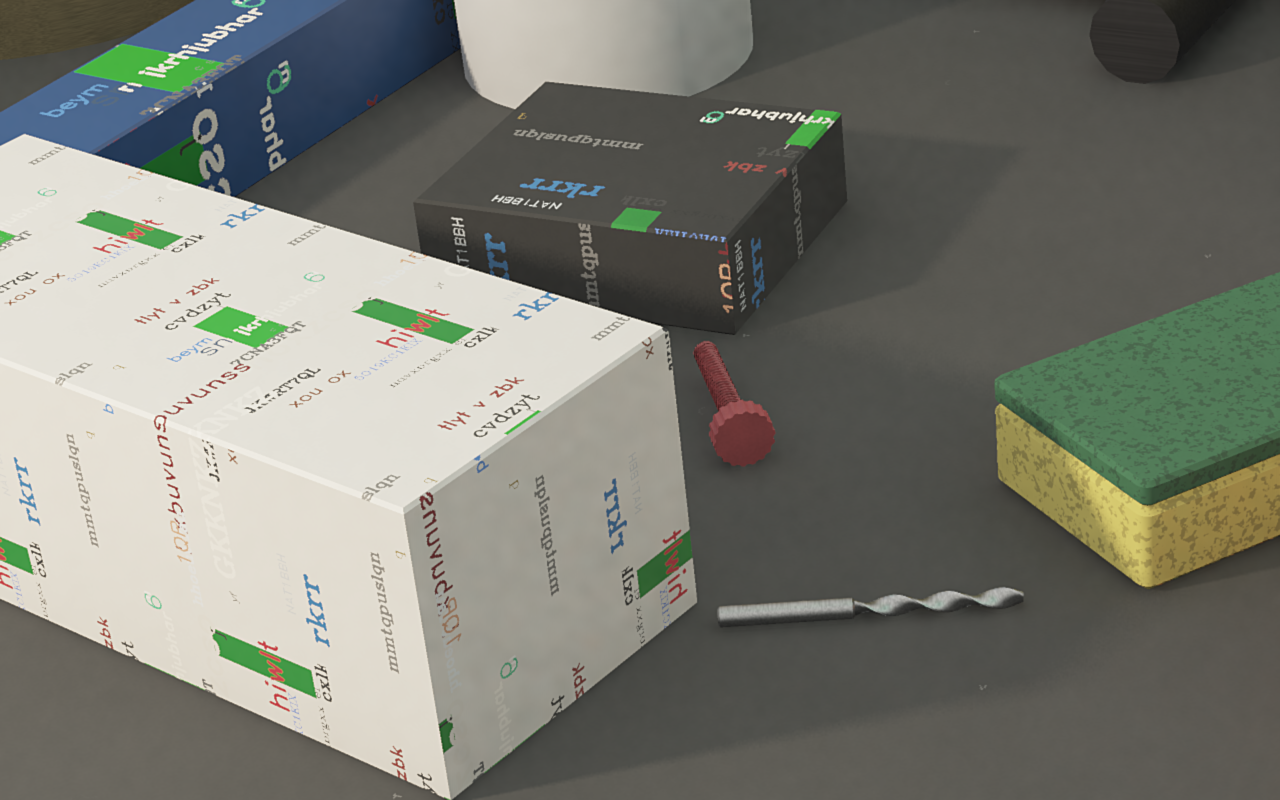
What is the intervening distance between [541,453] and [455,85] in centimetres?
32.5

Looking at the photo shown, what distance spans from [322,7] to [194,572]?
0.934 ft

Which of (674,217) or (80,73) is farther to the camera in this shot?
(80,73)

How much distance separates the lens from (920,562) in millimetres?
620

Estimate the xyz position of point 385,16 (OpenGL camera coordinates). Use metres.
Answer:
(-0.075, 0.113, -0.851)

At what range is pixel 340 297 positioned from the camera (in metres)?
0.605

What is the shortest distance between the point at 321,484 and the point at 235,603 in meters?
0.051

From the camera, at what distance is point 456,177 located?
74.5 cm

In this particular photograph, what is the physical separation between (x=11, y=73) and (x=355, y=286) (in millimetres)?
336

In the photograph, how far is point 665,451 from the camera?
59.0 centimetres

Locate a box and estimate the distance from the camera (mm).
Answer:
[641,201], 722 mm

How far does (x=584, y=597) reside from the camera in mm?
581

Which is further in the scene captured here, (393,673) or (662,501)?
(662,501)

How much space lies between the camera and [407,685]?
0.555m

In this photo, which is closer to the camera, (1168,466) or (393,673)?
(393,673)

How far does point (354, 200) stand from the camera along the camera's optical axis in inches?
31.56

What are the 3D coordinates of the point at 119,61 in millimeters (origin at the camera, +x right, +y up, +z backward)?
(-146, 95, -808)

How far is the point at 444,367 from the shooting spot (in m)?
0.574
